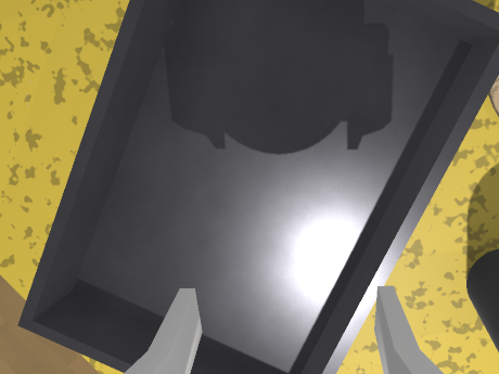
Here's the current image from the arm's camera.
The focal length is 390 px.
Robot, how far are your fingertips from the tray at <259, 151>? about 12.8 cm
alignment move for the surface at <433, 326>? right: 9.8 cm; down: 10.2 cm
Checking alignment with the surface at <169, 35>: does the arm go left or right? left
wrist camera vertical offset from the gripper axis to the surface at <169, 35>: up: 8.5 cm
